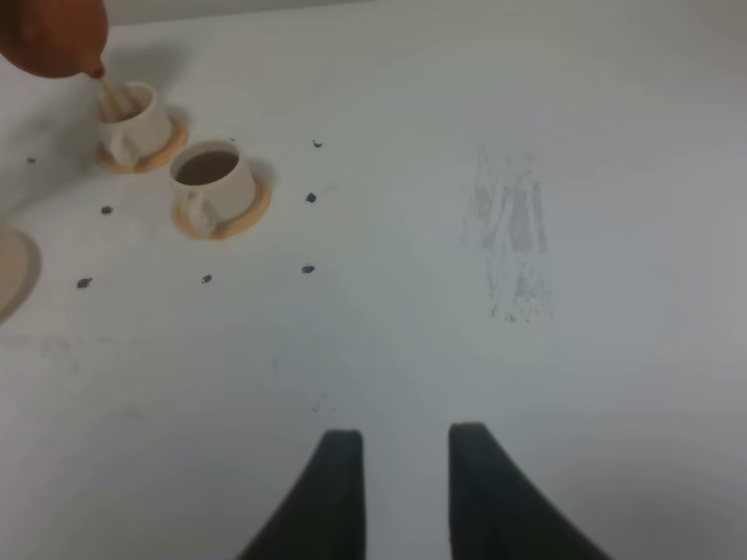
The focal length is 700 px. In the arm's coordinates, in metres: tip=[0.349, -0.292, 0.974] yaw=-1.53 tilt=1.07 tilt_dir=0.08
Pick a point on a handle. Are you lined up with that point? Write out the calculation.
Handle: pixel (203, 218)
Going straight down, the gripper lands: below the image
Gap right in the image ≈ -0.139 m
Gap up in the image ≈ 0.298 m
Image right, in the arm's axes = (cos(yaw), sin(yaw)) = (cos(-1.53), sin(-1.53)) = (0.041, -0.999)
Image up, in the arm's axes = (-sin(yaw), cos(yaw)) = (0.999, 0.041)
Move = gap right * image right + gap up * image up = -0.139 * (0.041, -0.999) + 0.298 * (0.999, 0.041) = (0.292, 0.151) m
New position = tip + move = (0.349, -0.292) + (0.292, 0.151) = (0.641, -0.141) m
Distance to move = sqrt(0.292^2 + 0.151^2) = 0.329 m
Lined up (within 0.02 m)? 0.329 >= 0.02, so no
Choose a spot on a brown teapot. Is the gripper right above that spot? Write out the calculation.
Brown teapot: pixel (50, 37)
Going straight down, the gripper lands: below the image
Gap right in the image ≈ -0.217 m
Gap up in the image ≈ 0.358 m
Image right, in the arm's axes = (cos(yaw), sin(yaw)) = (cos(-1.53), sin(-1.53)) = (0.041, -0.999)
Image up, in the arm's axes = (-sin(yaw), cos(yaw)) = (0.999, 0.041)
Move = gap right * image right + gap up * image up = -0.217 * (0.041, -0.999) + 0.358 * (0.999, 0.041) = (0.349, 0.231) m
New position = tip + move = (0.349, -0.292) + (0.349, 0.231) = (0.698, -0.061) m
Distance to move = sqrt(0.349^2 + 0.231^2) = 0.419 m
Lined up (within 0.02 m)? 0.419 >= 0.02, so no
